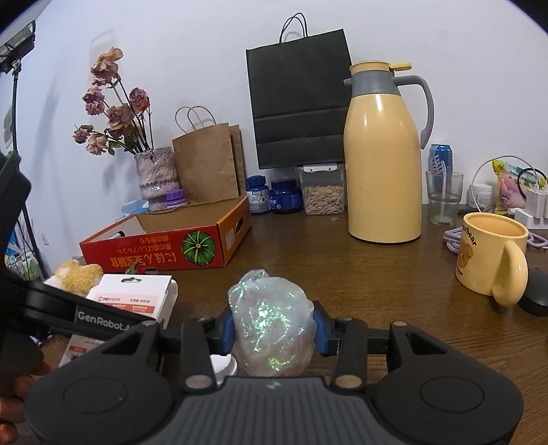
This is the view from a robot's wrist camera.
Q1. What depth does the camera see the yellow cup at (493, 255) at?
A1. 7.9 in

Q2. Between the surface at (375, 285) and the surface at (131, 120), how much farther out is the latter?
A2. 10.9 in

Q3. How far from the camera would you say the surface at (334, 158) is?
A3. 21.1 in

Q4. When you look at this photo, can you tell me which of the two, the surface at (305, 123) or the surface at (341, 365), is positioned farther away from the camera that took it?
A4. the surface at (305, 123)

